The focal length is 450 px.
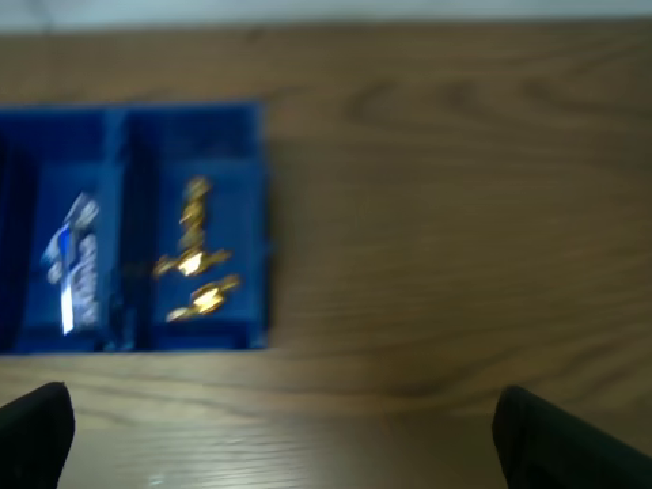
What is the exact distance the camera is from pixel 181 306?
340mm

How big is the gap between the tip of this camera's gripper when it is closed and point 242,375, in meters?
0.26

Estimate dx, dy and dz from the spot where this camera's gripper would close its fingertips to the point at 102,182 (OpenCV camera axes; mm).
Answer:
(-137, -72, 179)

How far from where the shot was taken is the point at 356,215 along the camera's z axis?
0.38 meters

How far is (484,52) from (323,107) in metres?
0.16

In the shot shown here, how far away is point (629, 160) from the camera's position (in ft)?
1.38

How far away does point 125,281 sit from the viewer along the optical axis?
0.922ft

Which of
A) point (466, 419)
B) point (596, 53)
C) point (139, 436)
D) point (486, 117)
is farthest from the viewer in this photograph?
point (596, 53)

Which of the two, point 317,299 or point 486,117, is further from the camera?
point 486,117

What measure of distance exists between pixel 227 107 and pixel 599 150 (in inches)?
13.11

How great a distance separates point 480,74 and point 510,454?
401 mm

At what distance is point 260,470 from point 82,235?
215mm

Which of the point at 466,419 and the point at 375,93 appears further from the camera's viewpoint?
the point at 375,93

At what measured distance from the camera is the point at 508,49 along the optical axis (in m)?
0.43

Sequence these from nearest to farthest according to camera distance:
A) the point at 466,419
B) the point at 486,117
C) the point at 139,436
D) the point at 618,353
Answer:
1. the point at 139,436
2. the point at 466,419
3. the point at 618,353
4. the point at 486,117

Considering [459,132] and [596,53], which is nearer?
[459,132]

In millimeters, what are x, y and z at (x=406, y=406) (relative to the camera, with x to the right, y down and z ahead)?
(61, 124, 345)

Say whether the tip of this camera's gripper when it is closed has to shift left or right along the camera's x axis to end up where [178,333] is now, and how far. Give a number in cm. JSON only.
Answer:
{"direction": "left", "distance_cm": 10.3}

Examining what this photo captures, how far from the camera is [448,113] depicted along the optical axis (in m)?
0.41

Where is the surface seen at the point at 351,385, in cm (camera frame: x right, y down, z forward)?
(1.9, 10.8, 34.5)

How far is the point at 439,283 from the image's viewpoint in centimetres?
37.3

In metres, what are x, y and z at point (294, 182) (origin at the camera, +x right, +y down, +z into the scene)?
(-0.028, -0.053, 0.381)

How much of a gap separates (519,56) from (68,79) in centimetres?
41.7

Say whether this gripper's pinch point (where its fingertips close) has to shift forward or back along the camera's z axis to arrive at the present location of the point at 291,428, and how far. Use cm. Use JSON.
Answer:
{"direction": "forward", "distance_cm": 23.4}

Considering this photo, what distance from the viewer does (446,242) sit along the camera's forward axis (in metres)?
0.38

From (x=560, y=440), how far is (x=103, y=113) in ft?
1.03

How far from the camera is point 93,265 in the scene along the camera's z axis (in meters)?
0.30
